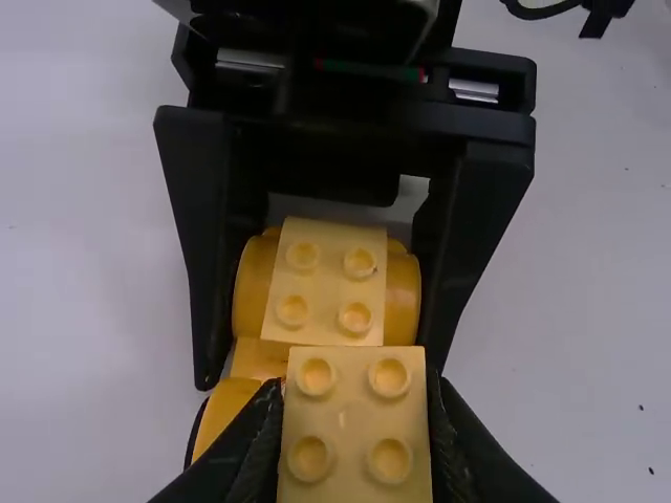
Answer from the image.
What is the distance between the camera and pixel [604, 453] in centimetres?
13.8 centimeters
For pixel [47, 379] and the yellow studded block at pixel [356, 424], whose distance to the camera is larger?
pixel [47, 379]
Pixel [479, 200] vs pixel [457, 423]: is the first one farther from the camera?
yes
